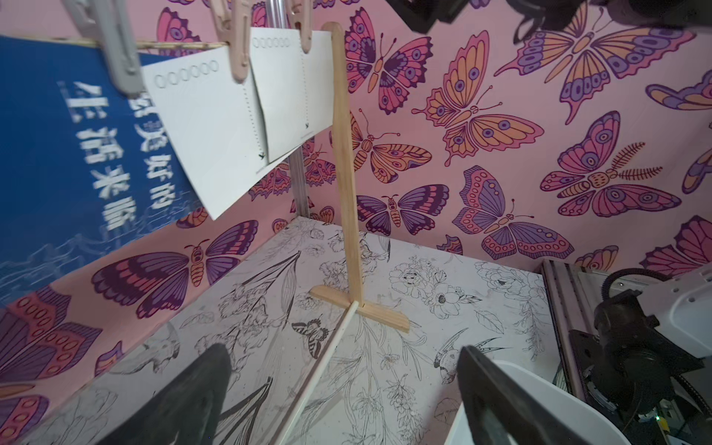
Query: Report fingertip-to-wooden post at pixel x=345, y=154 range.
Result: 0.300 m
